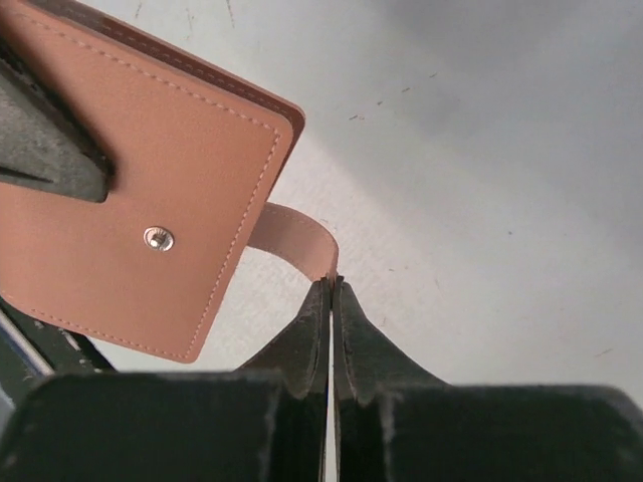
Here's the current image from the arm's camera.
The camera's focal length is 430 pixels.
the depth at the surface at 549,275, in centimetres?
21.9 cm
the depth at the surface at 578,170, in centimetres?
20.2 cm
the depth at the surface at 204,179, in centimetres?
11.7 cm
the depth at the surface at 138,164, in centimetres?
11.6 cm
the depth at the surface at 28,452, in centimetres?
3.0 cm
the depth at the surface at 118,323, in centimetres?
15.3 cm
